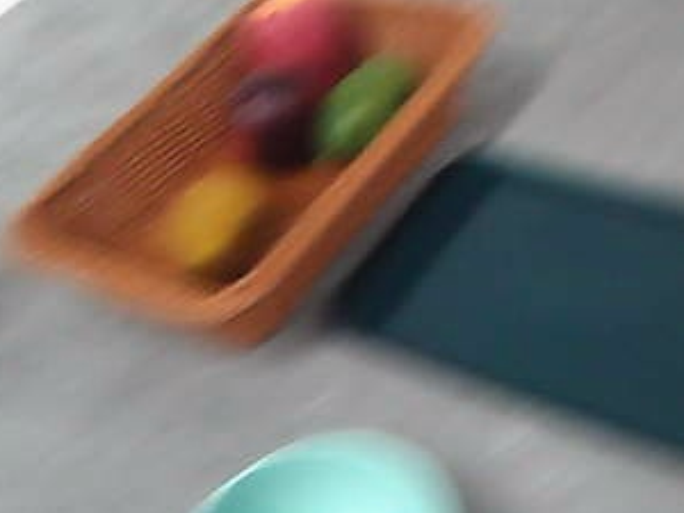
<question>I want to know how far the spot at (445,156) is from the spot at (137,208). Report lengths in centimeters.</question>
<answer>around 20.3 centimeters</answer>
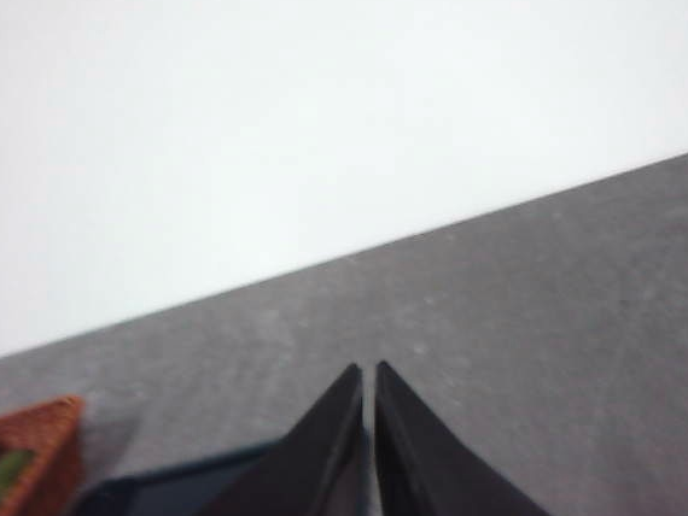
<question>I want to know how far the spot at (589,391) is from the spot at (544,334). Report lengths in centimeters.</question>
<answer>around 8.2 centimeters</answer>
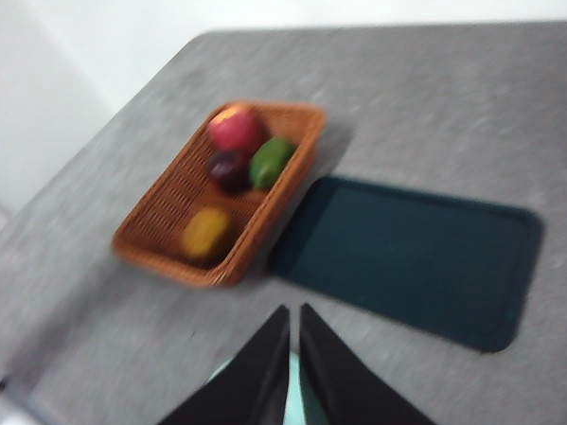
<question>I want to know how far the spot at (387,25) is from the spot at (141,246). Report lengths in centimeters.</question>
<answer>around 56.0 centimeters</answer>
